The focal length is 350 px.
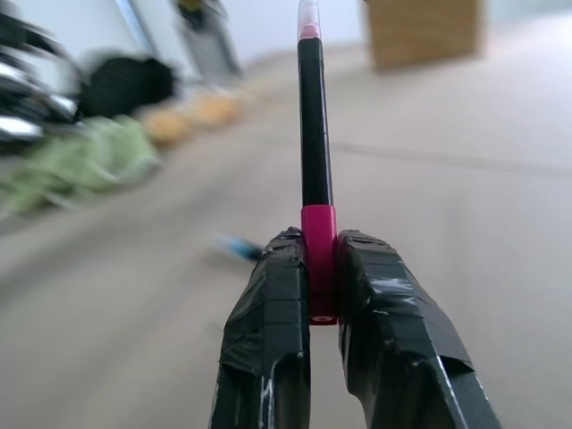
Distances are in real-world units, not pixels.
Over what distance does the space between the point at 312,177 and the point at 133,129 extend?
0.414 metres

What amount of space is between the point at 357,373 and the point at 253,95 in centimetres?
51.1

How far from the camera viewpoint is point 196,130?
1.649ft

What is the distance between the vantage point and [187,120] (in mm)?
489

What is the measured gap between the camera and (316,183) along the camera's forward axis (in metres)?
0.102

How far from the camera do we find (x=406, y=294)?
0.065 meters

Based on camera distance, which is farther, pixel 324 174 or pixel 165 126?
pixel 165 126

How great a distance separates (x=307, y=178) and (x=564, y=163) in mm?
219

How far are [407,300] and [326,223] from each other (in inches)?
1.44

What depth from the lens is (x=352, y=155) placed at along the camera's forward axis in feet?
1.044

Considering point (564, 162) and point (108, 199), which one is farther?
point (108, 199)

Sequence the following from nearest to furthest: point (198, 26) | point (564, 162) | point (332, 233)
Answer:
1. point (332, 233)
2. point (564, 162)
3. point (198, 26)

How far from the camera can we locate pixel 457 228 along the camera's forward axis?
0.213m

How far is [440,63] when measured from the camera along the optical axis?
440mm

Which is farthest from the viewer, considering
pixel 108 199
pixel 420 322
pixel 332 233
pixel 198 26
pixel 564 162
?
pixel 198 26

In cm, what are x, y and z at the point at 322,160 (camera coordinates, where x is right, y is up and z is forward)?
(1.2, 1.6, 10.5)

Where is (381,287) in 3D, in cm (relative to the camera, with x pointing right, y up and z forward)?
(1.9, -1.4, 6.6)

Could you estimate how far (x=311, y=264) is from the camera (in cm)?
9.1

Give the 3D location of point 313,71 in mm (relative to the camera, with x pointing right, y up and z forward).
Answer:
(10, 46, 115)

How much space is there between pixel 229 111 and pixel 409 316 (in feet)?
1.507

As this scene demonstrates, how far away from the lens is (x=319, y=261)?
0.091 metres

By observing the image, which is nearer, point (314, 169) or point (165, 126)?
point (314, 169)
